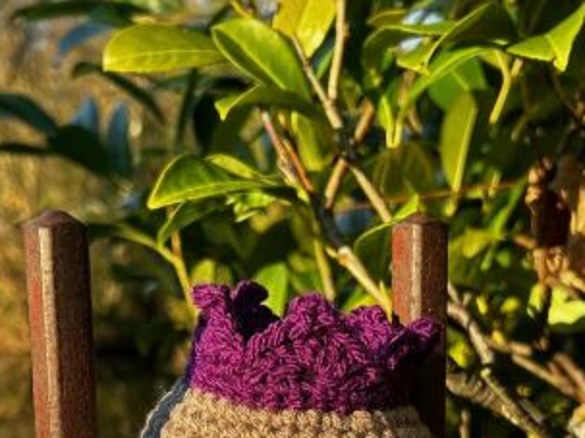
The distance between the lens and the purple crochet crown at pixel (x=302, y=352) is 38.5 cm.
